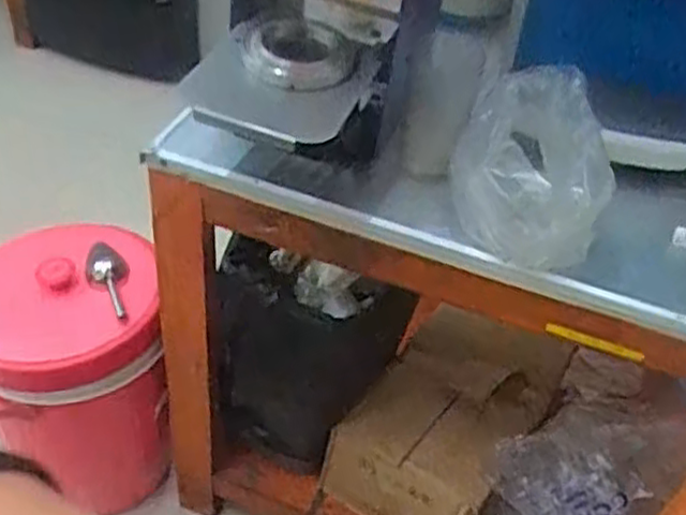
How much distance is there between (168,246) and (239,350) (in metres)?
0.272

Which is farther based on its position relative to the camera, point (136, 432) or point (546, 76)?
point (136, 432)

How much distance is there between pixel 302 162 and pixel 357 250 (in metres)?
0.115

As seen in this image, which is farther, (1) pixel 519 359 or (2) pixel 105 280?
(1) pixel 519 359

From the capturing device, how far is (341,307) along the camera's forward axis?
3.794ft

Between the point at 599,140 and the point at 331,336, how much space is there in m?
0.528

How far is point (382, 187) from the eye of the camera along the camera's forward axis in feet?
3.093

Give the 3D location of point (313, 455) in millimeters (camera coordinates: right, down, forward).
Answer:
(-51, 342, 1350)

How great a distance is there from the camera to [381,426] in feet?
4.217

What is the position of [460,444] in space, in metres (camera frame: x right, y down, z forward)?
(0.205, 0.327, 1.365)

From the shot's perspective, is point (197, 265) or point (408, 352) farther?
point (408, 352)

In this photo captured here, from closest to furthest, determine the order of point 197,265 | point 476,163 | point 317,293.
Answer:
point 476,163 → point 197,265 → point 317,293

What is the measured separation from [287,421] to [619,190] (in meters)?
0.714

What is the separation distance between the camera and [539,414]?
1.417 meters

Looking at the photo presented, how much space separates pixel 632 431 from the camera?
145.0cm

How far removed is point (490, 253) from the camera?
0.794 metres

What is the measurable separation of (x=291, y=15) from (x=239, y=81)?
0.114 metres

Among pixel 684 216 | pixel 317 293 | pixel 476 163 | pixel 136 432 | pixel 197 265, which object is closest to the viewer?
pixel 476 163

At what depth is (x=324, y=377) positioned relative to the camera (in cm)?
126.3

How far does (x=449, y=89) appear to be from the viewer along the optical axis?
37.64 inches

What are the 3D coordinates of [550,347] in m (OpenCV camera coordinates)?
(0.368, 0.159, 1.385)

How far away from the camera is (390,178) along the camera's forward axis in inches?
37.19

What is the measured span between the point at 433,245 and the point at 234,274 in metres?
0.433
